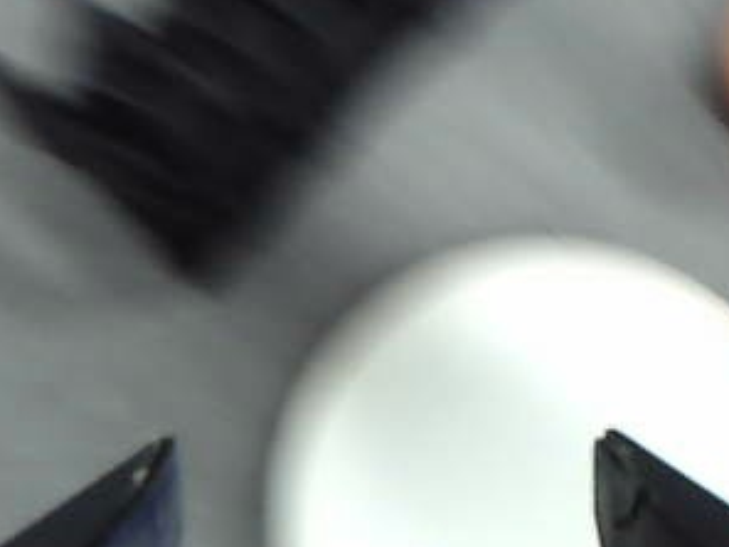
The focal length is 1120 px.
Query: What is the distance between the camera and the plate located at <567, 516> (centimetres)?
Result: Its depth is about 42.6 cm.
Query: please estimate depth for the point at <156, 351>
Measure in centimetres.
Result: Somewhere near 49.1 cm.
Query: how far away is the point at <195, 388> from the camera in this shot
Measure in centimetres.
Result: The camera is 48.1 cm from the point at <195, 388>.
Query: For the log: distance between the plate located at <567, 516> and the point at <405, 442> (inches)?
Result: Somewhere around 2.7 in.
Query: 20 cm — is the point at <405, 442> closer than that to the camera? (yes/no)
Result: No.
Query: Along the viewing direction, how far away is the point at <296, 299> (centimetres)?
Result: Roughly 49.0 cm from the viewpoint.
